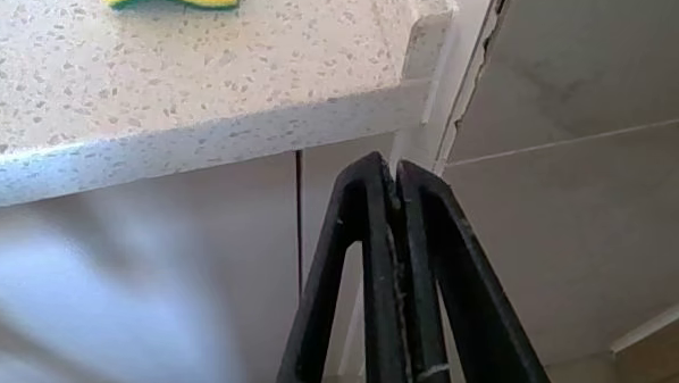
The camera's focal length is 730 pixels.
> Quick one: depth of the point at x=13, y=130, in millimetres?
301 millimetres.
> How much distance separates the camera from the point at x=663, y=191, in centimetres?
50.8 centimetres.
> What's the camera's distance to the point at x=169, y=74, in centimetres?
31.4 centimetres.
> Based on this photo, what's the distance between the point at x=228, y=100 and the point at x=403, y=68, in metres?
0.075 metres.
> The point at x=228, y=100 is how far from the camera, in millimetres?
310 millimetres.
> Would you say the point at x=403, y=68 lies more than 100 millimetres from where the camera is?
Yes.
